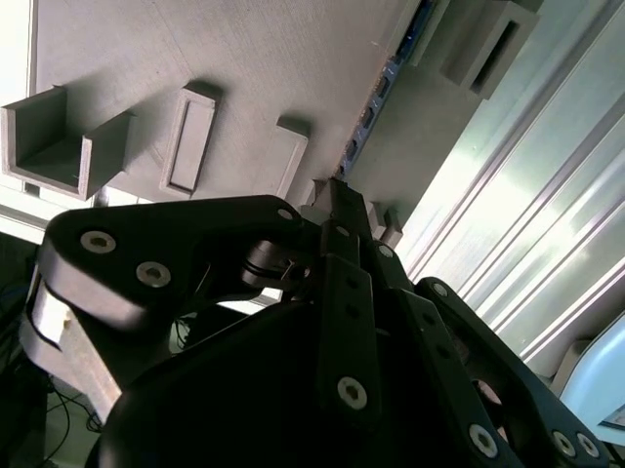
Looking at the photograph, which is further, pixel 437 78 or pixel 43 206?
pixel 43 206

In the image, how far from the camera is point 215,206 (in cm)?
10.3

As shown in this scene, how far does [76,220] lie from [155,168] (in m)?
0.14

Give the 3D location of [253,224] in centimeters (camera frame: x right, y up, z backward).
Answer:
(-1.5, 0.2, -10.3)

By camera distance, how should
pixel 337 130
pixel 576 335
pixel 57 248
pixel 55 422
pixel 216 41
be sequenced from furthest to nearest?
1. pixel 55 422
2. pixel 576 335
3. pixel 337 130
4. pixel 216 41
5. pixel 57 248

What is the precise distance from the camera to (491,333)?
10.8cm

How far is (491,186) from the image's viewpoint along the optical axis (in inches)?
8.55

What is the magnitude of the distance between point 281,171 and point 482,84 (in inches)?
3.97

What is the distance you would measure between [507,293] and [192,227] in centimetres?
23.5

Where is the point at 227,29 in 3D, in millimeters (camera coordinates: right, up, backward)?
(-38, 91, -173)

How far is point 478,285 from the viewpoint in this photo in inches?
10.04

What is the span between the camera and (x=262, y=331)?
3.04 inches

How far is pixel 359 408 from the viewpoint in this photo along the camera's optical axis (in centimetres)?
6.3

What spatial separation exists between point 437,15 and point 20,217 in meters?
0.26

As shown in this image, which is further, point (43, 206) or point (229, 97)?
point (43, 206)

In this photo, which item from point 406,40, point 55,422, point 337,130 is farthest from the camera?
point 55,422

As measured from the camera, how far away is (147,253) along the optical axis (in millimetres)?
79

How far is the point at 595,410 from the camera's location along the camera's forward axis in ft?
0.90

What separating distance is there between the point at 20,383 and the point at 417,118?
1750 millimetres

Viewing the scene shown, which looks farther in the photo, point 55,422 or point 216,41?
point 55,422

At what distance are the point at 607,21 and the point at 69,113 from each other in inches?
10.32

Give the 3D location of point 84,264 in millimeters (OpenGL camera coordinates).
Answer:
(-41, -6, -70)

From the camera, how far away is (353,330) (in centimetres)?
7.9
